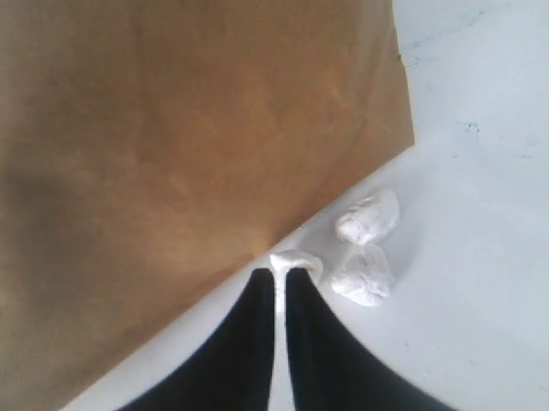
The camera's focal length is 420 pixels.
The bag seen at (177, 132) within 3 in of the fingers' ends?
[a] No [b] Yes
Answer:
[b]
